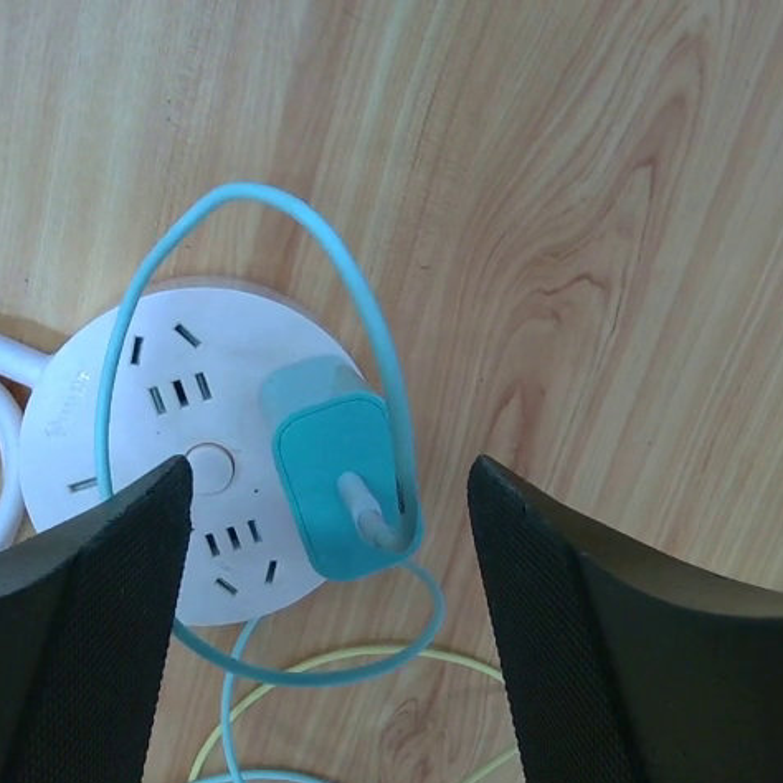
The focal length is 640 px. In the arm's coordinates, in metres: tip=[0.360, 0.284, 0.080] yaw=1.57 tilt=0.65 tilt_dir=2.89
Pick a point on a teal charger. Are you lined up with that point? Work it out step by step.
Teal charger: pixel (329, 420)
Where the gripper would land if lowered vertically: (330, 480)
Gap right in the picture: about -0.003 m
Gap up in the picture: about 0.018 m
Picture right, in the arm's axes = (cos(yaw), sin(yaw)) = (cos(1.57), sin(1.57)) = (0.001, 1.000)
Picture up, in the arm's axes = (-sin(yaw), cos(yaw)) = (-1.000, 0.001)
Move = gap right * picture right + gap up * picture up = -0.003 * (0.001, 1.000) + 0.018 * (-1.000, 0.001) = (-0.018, -0.003) m
Target = tip + move = (0.360, 0.284) + (-0.018, -0.003) = (0.342, 0.281) m
Distance to move = sqrt((-0.018)^2 + (-0.003)^2) = 0.018 m
Lined up (within 0.02 m)? 0.018 < 0.02, so yes
